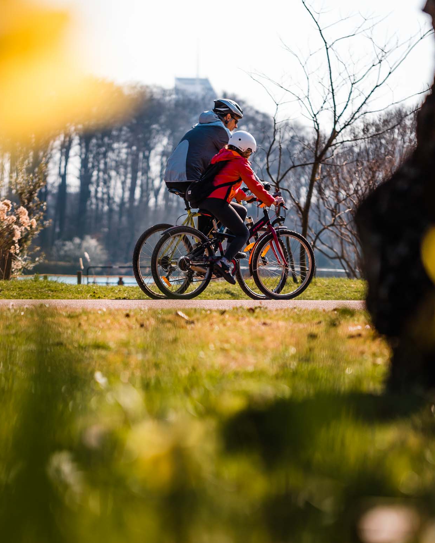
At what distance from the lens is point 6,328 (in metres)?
8.32

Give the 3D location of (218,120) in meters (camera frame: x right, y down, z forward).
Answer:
(0.02, -1.68, 15.05)

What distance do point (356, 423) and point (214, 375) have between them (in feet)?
5.32

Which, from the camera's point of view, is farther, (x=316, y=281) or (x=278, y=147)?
(x=278, y=147)

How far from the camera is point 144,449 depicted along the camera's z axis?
2.62m

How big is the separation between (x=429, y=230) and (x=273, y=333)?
3536 mm

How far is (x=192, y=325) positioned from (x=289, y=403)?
456 cm

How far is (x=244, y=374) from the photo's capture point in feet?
17.5

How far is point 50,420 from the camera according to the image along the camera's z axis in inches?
139

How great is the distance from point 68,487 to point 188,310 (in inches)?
317

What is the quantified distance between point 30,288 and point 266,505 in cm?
1772

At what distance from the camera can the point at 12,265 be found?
104 feet

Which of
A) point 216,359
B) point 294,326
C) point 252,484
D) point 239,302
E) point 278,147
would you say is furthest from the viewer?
point 278,147

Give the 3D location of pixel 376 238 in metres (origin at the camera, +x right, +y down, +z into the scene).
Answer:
(0.55, -0.12, 4.70)

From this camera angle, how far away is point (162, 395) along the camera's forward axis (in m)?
4.34

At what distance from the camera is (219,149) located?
14.9m

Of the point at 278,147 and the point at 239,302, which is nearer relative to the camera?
the point at 239,302

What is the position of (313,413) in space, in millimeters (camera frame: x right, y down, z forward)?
(259, 384, 3660)

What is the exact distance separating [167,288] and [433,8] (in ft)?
30.9

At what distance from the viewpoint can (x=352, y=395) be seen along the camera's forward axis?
4.42 metres

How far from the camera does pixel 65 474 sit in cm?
274

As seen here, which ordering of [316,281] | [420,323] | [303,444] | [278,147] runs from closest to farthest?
[303,444] < [420,323] < [316,281] < [278,147]
